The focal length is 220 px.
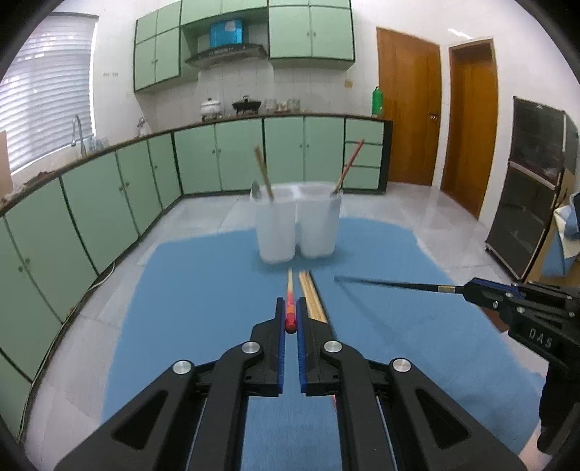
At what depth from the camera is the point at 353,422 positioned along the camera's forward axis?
40mm

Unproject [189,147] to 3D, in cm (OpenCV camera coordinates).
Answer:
(-99.4, -98.1, 188.6)

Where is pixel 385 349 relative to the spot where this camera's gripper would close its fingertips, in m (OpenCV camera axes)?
(0.125, 0.099, 0.117)

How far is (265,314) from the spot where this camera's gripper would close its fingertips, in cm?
19.1

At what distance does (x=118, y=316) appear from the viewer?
33.87 inches

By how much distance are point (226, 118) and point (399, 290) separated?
2070 millimetres

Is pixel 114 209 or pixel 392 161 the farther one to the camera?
pixel 392 161

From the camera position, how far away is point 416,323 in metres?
0.275

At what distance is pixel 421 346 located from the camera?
0.790 feet

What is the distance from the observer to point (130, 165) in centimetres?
126.1

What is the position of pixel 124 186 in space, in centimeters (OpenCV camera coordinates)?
(-118.0, -43.0, 122.2)

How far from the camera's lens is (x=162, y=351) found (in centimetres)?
24.3

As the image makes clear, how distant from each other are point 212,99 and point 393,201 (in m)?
2.269

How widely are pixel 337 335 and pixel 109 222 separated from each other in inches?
60.45

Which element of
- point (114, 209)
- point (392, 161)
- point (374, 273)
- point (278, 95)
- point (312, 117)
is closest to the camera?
point (374, 273)

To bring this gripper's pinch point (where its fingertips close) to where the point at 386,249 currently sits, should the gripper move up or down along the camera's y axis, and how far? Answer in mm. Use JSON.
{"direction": "up", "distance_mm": 29}

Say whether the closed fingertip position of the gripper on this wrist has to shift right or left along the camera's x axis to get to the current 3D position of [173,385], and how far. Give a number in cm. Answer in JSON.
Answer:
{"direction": "left", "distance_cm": 3.4}

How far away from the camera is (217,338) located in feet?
0.885

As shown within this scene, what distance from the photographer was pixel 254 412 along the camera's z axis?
0.187 metres

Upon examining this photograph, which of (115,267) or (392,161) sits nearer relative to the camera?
(115,267)

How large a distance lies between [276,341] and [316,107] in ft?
8.433

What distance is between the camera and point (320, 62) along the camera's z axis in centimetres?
157.5

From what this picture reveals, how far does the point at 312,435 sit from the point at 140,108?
9.686 feet

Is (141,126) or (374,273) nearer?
(374,273)

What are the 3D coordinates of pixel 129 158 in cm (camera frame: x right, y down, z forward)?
(-118.7, -65.1, 123.6)

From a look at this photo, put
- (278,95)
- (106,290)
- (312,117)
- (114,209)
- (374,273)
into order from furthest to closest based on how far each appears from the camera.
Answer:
1. (278,95)
2. (312,117)
3. (114,209)
4. (106,290)
5. (374,273)

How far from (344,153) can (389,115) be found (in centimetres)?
94.3
